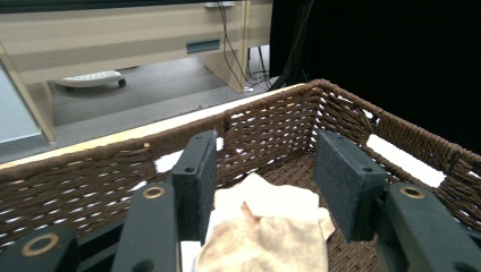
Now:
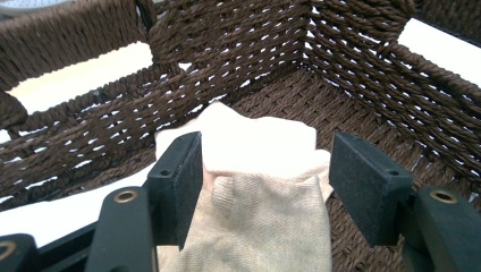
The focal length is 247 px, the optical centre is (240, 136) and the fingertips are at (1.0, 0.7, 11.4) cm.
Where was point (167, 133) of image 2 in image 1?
[221, 191]
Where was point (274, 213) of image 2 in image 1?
[295, 240]
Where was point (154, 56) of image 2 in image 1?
[225, 144]
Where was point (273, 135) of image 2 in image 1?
[291, 197]
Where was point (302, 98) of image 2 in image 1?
[309, 173]
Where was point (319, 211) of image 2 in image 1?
[320, 239]
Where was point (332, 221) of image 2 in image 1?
[330, 256]
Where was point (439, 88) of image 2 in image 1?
[392, 174]
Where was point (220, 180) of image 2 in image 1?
[264, 219]
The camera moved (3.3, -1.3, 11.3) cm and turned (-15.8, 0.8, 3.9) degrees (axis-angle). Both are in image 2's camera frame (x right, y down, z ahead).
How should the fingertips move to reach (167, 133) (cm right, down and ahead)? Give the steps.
In image 1: (221, 191)
Lens distortion: small
Corrected for the turn = (221, 191) rotated by (15.8, -0.8, -3.9) degrees = (219, 123)
Disparity in x = 219 − 167 = 52 px
Pixels from centre = 219 − 240 = -21 px
Depth = (focal length × move right − pixels from centre × move ahead) ÷ disparity = (247 × 3.3 − (-21) × 11.3) ÷ 52 = (815.1 − (-237.3)) ÷ 52 = 1052.4 ÷ 52 = 20.2 cm
Right of the camera = (x − centre x) × depth ÷ focal length = (167 − 240) × 20.2 ÷ 247 = -6.0 cm
Down from the camera = (y − centre y) × depth ÷ focal length = (133 − 136) × 20.2 ÷ 247 = -0.2 cm
Offset = (right, down, depth) − fingertips = (-6.0, -0.2, 20.2) − (1.0, 0.7, 11.4) = (-7.0, -0.9, 8.8) cm
Between the fingers? no
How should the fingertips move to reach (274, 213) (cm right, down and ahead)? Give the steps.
In image 1: (295, 240)
Lens distortion: small
Corrected for the turn = (295, 240) rotated by (15.8, -0.8, -3.9) degrees = (292, 163)
Disparity in y = 163 − 213 = -50 px
Pixels from centre = 163 − 136 = 27 px
Depth = (focal length × move down − pixels from centre × move ahead) ÷ disparity = (247 × (-1.3) − 27 × 11.3) ÷ (-50) = (-321.1 − 305.1) ÷ (-50) = -626.2 ÷ (-50) = 12.5 cm
Right of the camera = (x − centre x) × depth ÷ focal length = (274 − 240) × 12.5 ÷ 247 = 1.7 cm
Down from the camera = (y − centre y) × depth ÷ focal length = (213 − 136) × 12.5 ÷ 247 = 3.9 cm
Offset = (right, down, depth) − fingertips = (1.7, 3.9, 12.5) − (1.0, 0.7, 11.4) = (0.7, 3.2, 1.1) cm
Between the fingers? no
